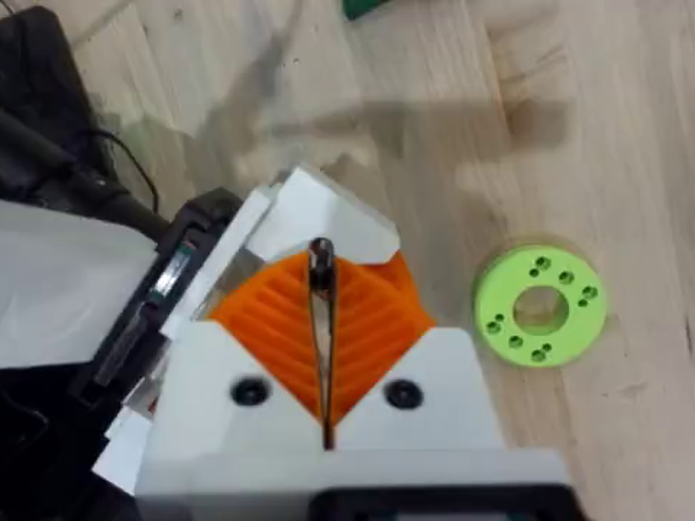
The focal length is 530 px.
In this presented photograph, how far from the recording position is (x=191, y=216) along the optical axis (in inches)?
7.86

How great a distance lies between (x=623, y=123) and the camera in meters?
0.365

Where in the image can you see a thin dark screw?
(319,269)

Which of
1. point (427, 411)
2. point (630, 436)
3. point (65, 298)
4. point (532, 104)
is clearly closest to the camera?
point (427, 411)

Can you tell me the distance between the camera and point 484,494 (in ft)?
0.312

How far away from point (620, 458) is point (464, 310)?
171 mm

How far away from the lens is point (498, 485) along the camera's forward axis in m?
0.097

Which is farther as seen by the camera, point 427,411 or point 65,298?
point 65,298

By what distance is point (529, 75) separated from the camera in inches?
14.22

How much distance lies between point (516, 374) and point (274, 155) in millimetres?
247

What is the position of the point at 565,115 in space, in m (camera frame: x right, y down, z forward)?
(0.146, -0.099, 0.366)

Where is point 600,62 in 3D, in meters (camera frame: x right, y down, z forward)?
(0.165, -0.130, 0.357)

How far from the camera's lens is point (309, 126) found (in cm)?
37.8

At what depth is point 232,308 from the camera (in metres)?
0.156

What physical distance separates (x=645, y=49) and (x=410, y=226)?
188 mm

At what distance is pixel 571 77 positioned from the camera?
1.180 ft

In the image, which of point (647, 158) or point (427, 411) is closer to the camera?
point (427, 411)

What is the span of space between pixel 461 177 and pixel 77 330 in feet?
0.903
